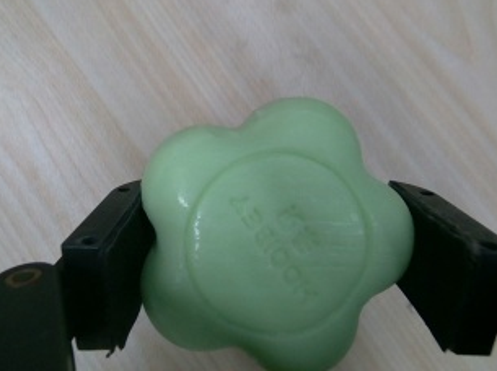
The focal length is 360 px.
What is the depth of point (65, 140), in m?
0.13
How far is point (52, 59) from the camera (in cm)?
13.2
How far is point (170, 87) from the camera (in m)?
0.14
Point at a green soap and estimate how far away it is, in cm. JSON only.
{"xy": [284, 228], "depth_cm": 6.8}
